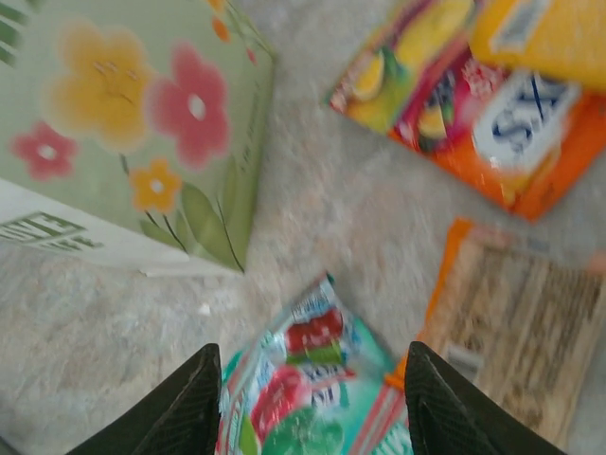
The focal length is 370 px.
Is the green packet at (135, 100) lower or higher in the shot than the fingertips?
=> In the shot, the green packet at (135, 100) appears higher than the fingertips.
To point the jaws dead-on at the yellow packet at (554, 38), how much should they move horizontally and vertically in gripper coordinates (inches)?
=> Move 4.5 inches right and 3.1 inches up.
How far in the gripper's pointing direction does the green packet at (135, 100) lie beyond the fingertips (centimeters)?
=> It's 12.1 centimeters.
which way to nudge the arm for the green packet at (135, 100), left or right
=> From what I can see, left.
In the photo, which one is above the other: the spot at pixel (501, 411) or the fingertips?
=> The fingertips appear above the spot at pixel (501, 411) in the photo.
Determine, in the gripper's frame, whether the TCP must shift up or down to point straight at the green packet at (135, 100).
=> It's up in the gripper's frame.
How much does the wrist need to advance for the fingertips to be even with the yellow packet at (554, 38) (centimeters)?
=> About 12.7 centimeters.
